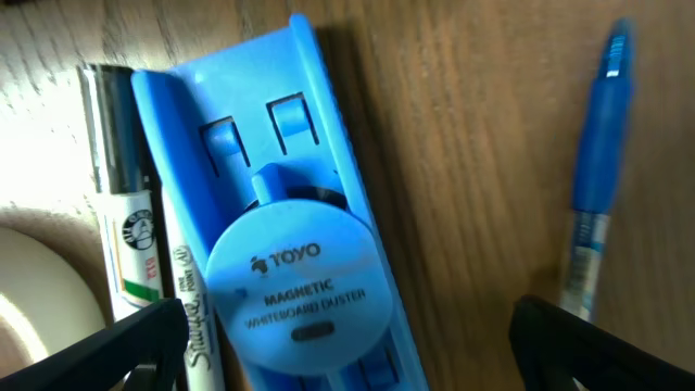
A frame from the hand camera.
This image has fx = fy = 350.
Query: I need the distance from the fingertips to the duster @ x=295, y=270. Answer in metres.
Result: Roughly 0.019 m
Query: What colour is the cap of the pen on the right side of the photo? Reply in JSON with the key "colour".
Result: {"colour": "blue"}
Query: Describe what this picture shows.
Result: A blue Toyo magnetic whiteboard duster lies on a wooden surface with markers beside it on the left, a blurry blue pen on the right, and black gripper fingers at the bottom edge.
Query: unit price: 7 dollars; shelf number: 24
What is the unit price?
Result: 7 dollars
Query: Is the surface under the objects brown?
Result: Yes, it is.
